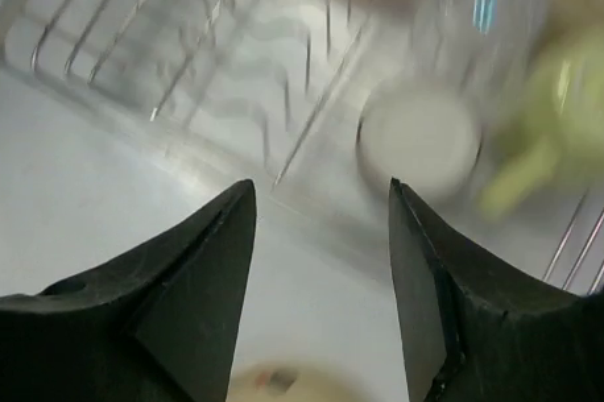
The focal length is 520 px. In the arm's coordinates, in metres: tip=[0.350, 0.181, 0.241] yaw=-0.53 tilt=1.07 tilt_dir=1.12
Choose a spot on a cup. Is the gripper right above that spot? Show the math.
Cup: pixel (596, 112)
Going straight down, the gripper lands at: (381, 213)
Error right in the picture: about 0.113 m
Error up in the picture: about 0.044 m
Picture right, in the arm's axes = (cos(yaw), sin(yaw)) = (cos(-0.53), sin(-0.53)) = (0.863, -0.506)
Picture up, in the arm's axes = (-sin(yaw), cos(yaw)) = (0.506, 0.863)
Move = error right * picture right + error up * picture up = 0.113 * (0.863, -0.506) + 0.044 * (0.506, 0.863) = (0.120, -0.019) m
New position = tip + move = (0.350, 0.181) + (0.120, -0.019) = (0.470, 0.162) m
Distance to move = sqrt(0.120^2 + (-0.019)^2) = 0.121 m
Lined up (within 0.02 m)? 0.121 >= 0.02, so no
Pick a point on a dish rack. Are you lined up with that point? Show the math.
Dish rack: pixel (157, 13)
Going straight down, the gripper lands at: (381, 213)
Error right in the picture: about -0.183 m
Error up in the picture: about 0.165 m
Picture right, in the arm's axes = (cos(yaw), sin(yaw)) = (cos(-0.53), sin(-0.53)) = (0.863, -0.506)
Picture up, in the arm's axes = (-sin(yaw), cos(yaw)) = (0.506, 0.863)
Move = error right * picture right + error up * picture up = -0.183 * (0.863, -0.506) + 0.165 * (0.506, 0.863) = (-0.074, 0.235) m
New position = tip + move = (0.350, 0.181) + (-0.074, 0.235) = (0.276, 0.416) m
Distance to move = sqrt((-0.074)^2 + 0.235^2) = 0.246 m
Lined up (within 0.02 m)? 0.246 >= 0.02, so no
